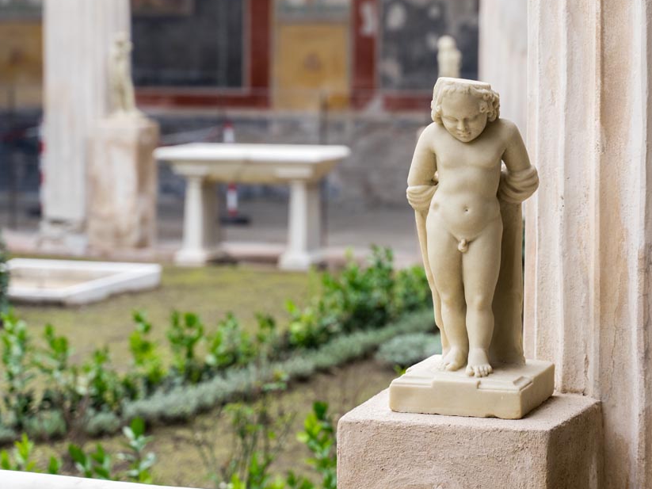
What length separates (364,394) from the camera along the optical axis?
35.4ft

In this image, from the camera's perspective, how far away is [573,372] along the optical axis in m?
5.82

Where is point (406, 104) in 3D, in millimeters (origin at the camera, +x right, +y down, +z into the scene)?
(966, -1677, 26298)

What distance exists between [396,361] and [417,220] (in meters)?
5.97

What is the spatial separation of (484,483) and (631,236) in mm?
826

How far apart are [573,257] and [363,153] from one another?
2090cm

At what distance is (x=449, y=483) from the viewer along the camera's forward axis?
207 inches

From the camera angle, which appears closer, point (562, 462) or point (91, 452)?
point (562, 462)

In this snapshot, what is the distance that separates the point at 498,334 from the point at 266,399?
4.52 meters

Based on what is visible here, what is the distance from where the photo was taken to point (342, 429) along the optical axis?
17.7 feet

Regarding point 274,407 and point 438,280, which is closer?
point 438,280

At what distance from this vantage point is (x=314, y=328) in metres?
12.4

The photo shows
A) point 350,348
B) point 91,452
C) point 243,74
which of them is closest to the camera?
point 91,452

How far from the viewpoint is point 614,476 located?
226 inches

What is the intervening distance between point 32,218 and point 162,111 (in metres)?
2.89

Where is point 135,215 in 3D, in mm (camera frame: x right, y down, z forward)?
(-1723, -257, 19812)

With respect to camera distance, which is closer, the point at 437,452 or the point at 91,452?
the point at 437,452

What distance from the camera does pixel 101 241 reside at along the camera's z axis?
20024mm

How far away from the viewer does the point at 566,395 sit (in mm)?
5812

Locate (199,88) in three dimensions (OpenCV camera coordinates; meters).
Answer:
(-1.58, -1.95, 27.39)

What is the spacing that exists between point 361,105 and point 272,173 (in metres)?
8.13

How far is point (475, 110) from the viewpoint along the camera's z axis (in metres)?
5.38

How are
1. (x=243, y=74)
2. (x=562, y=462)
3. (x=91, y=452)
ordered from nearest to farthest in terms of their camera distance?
(x=562, y=462), (x=91, y=452), (x=243, y=74)
